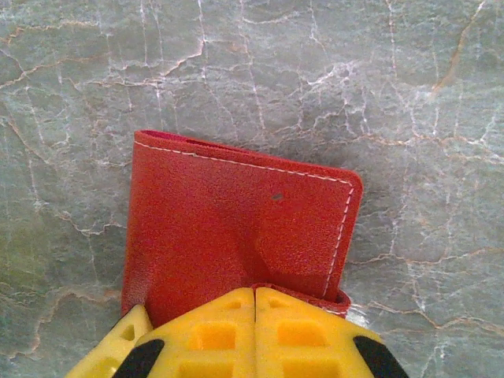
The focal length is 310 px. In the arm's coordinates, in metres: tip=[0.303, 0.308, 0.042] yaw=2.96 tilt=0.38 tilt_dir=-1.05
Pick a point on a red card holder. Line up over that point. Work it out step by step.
Red card holder: at (226, 218)
Going straight down, the gripper lands at: (263, 287)
Gap right in the picture ≈ -0.011 m
Gap up in the picture ≈ 0.023 m
Picture right, in the arm's axes = (cos(yaw), sin(yaw)) = (cos(2.96), sin(2.96)) = (-0.984, 0.181)
Picture up, in the arm's axes = (-sin(yaw), cos(yaw)) = (-0.181, -0.984)
Move = gap right × picture right + gap up × picture up = -0.011 × (-0.984, 0.181) + 0.023 × (-0.181, -0.984) = (0.007, -0.025) m
Target = tip + move = (0.303, 0.308) + (0.007, -0.025) = (0.310, 0.283) m
Distance to move = √(0.007² + (-0.025)²) = 0.026 m
Lined up already (within 0.02 m)? 0.026 ≥ 0.02, so no
